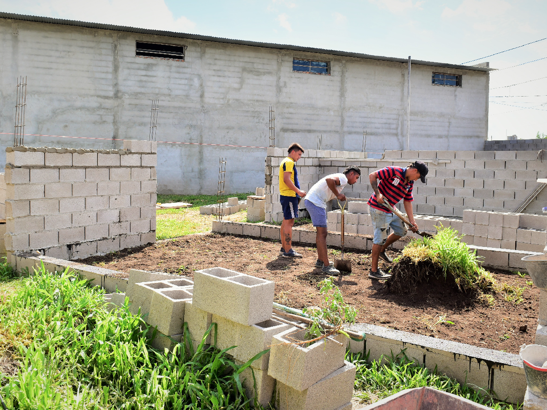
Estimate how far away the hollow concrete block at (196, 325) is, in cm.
310.0
